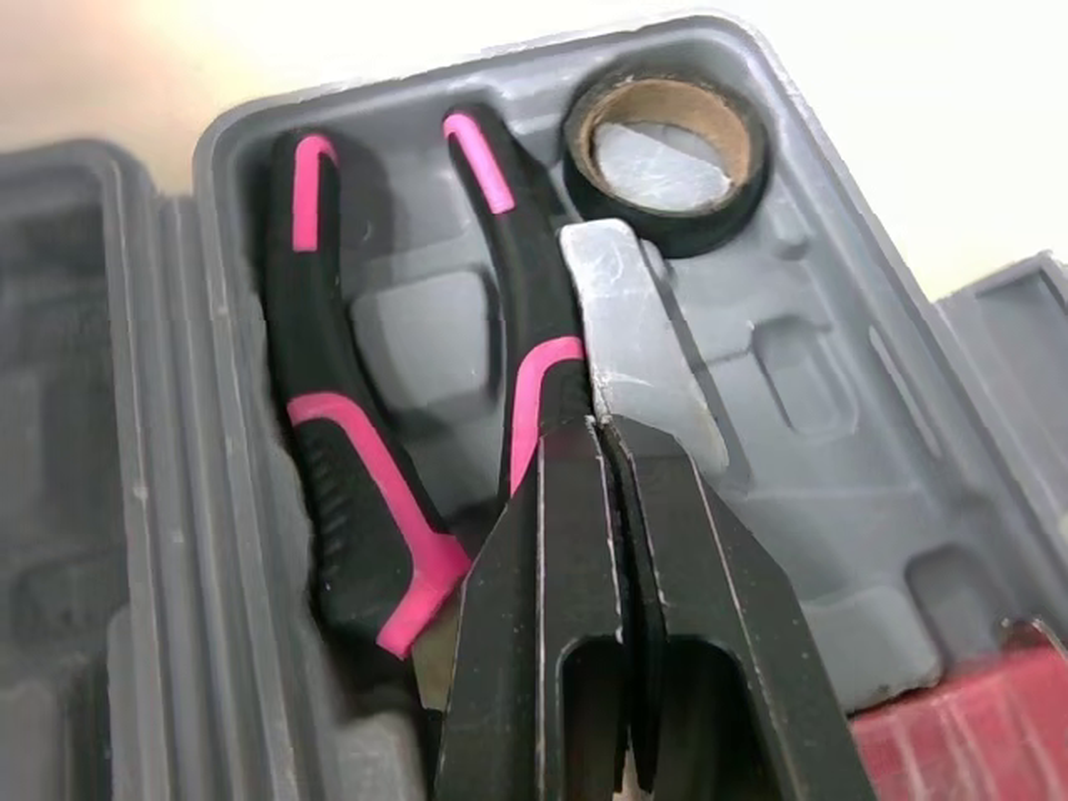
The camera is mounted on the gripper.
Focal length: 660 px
Question: How wide do my fingers need to spread to hold the black tape roll at (668, 159)?
A) 4.1 cm B) 6.5 cm
Answer: A

